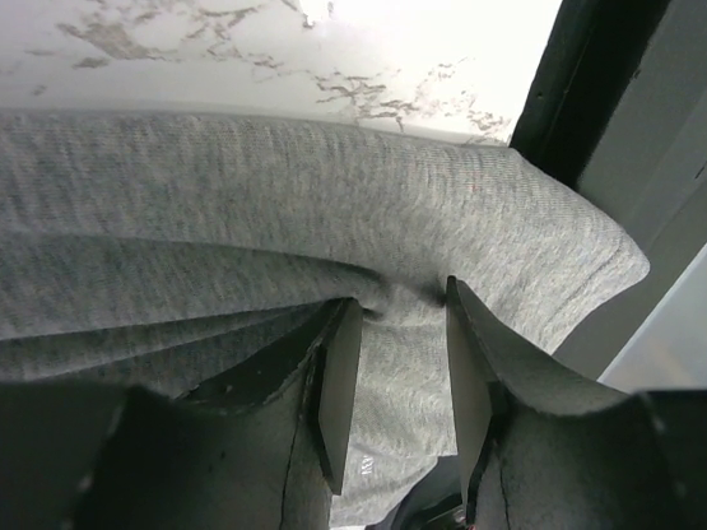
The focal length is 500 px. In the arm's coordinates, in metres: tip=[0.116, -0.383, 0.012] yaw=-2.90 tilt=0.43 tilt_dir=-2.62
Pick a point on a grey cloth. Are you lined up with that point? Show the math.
Grey cloth: at (158, 236)
Where the gripper would land: (402, 288)
Error right in the picture ~ -0.054 m
Error up in the picture ~ 0.043 m
Picture right, in the arm's axes = (cos(yaw), sin(yaw)) = (cos(-2.90), sin(-2.90)) = (-0.971, -0.239)
Picture up, in the arm's axes = (-sin(yaw), cos(yaw)) = (0.239, -0.971)
Move = error right * picture right + error up * picture up = -0.054 * (-0.971, -0.239) + 0.043 * (0.239, -0.971) = (0.063, -0.029) m
Target = tip + move = (0.116, -0.383) + (0.063, -0.029) = (0.179, -0.412) m
Distance to move = sqrt(0.063**2 + (-0.029)**2) = 0.069 m
Lined up (within 0.02 m)? 0.069 >= 0.02, so no
